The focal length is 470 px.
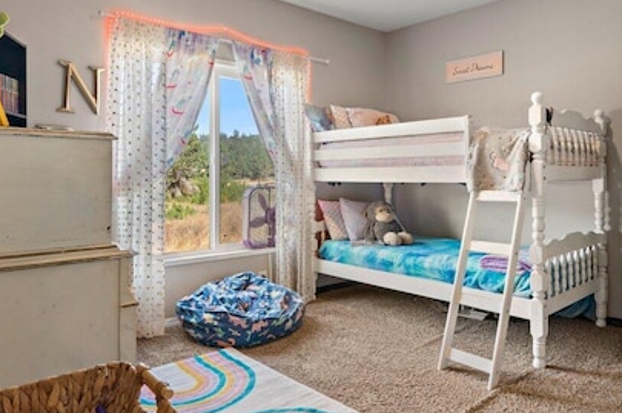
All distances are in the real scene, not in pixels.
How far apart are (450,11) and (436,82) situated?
2.07ft

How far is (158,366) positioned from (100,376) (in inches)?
75.5

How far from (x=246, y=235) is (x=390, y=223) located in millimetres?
1185

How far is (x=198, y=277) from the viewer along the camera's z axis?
360cm

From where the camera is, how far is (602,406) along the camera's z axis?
6.97ft

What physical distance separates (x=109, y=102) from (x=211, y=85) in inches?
32.5

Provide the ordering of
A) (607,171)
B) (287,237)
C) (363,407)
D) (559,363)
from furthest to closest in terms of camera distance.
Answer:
(287,237) > (607,171) > (559,363) > (363,407)

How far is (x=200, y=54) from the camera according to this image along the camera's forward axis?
11.2ft

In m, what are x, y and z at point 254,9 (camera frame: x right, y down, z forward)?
(-0.45, -1.59, 3.70)

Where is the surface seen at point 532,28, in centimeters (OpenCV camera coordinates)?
(175, -141, 349)

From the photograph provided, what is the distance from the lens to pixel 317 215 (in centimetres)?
419

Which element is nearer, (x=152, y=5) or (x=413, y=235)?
(x=152, y=5)

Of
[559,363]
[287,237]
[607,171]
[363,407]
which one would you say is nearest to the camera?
[363,407]

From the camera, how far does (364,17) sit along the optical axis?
4227 mm

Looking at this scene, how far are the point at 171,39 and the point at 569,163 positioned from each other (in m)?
2.76

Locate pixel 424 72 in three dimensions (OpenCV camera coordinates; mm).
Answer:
(1095, -1287, 4333)

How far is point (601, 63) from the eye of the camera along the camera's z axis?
315cm

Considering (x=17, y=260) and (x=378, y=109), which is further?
(x=378, y=109)

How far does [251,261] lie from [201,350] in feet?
3.25

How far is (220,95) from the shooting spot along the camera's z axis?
3.72m

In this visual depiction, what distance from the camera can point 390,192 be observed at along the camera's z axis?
450 cm

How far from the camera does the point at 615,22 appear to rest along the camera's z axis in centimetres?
304

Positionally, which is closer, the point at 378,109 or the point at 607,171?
the point at 607,171
